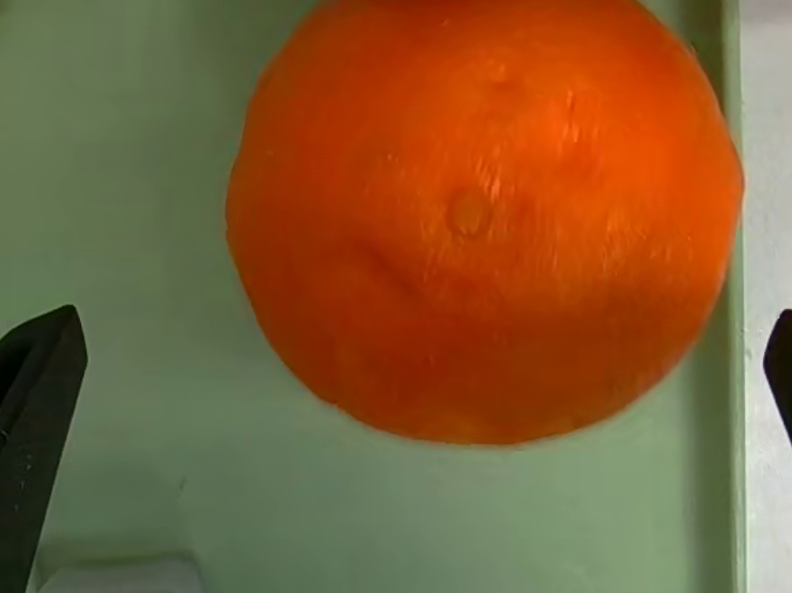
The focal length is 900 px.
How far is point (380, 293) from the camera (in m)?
0.114
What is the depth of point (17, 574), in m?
0.103
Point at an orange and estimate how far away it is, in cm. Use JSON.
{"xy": [487, 178], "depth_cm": 10.8}
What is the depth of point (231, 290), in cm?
19.0
